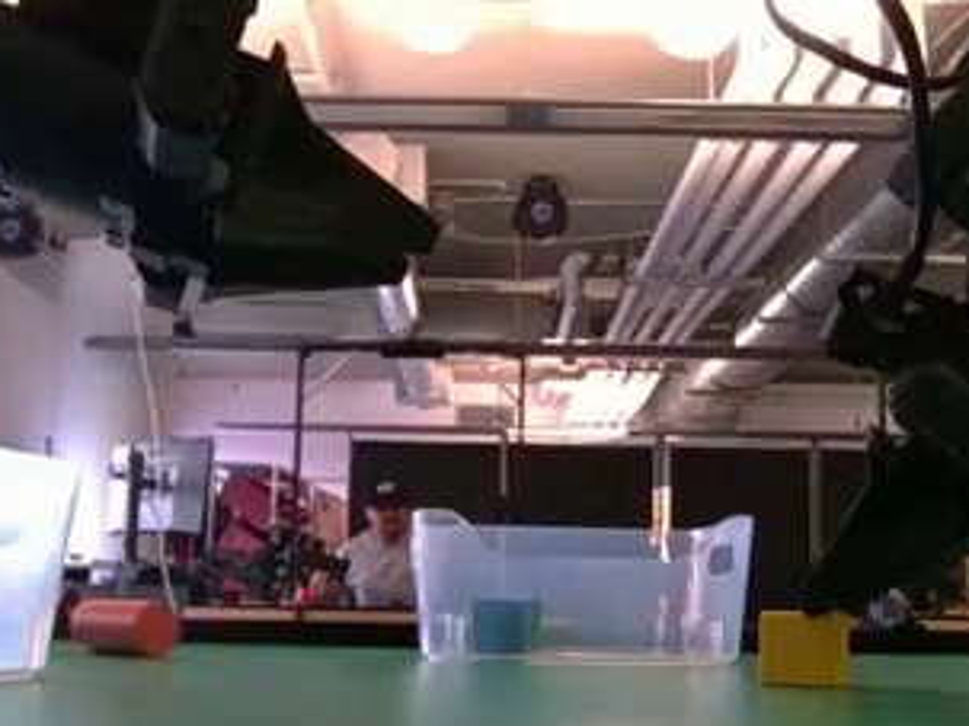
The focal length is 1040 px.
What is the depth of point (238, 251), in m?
0.383
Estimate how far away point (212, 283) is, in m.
0.383
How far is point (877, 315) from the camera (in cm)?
40.0
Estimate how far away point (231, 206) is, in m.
0.309
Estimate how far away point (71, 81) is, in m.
0.320
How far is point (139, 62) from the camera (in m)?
0.264
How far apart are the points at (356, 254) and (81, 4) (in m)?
0.119
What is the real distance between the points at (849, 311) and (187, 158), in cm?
27.1
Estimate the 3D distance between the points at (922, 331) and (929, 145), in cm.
7.3
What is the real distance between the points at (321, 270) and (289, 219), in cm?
5.9
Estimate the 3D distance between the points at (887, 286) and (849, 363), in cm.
6.8
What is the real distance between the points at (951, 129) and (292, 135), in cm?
24.8
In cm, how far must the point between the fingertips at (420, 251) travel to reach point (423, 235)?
2.2
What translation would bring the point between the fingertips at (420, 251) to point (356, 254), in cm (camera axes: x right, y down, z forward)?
-2.5, -0.2, 1.2
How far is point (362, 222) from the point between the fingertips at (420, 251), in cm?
3.9
